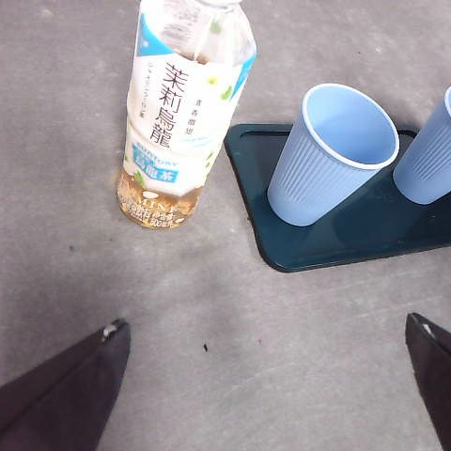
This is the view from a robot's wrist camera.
<question>What move in the gripper's own frame would carry the fingertips to the bottle near (194, 58), in inches? Answer in a sentence.</question>
<answer>It's 1.6 in to the left, 2.9 in up and 5.1 in forward.</answer>
<question>distance gripper fingertips→the dark tray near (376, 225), in inches? Tell me briefly.</question>
<answer>Roughly 13.0 in.</answer>
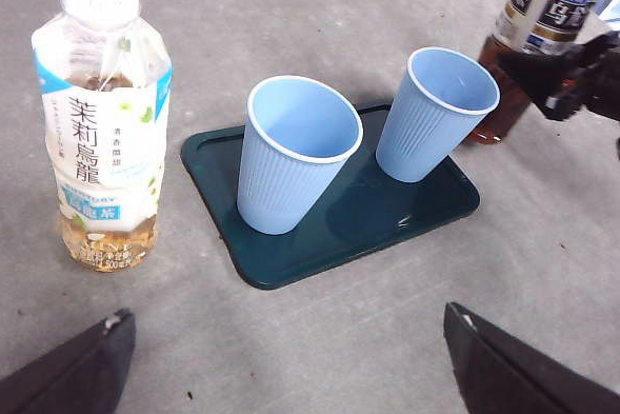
<question>What move in the gripper's own frame would carry the fingertips to the dark tea bottle near (541, 19), in inches? Answer in a sentence.</question>
<answer>It's 8.4 in to the right, 3.0 in up and 13.2 in forward.</answer>
<question>distance gripper fingertips→the dark tray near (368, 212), in inches? Tell me briefly.</question>
<answer>Roughly 12.8 in.</answer>
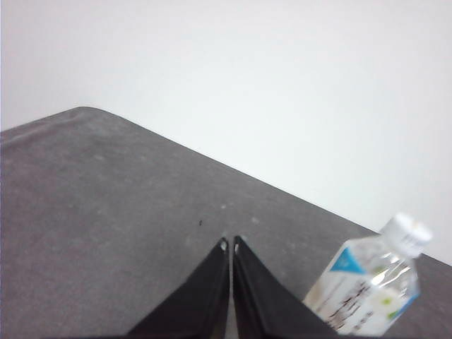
<question>What move in the gripper's own frame would carry the fingertips to the bottle, in inches? Answer in a sentence.</question>
<answer>It's 3.9 in to the right, 3.7 in down and 3.5 in forward.</answer>
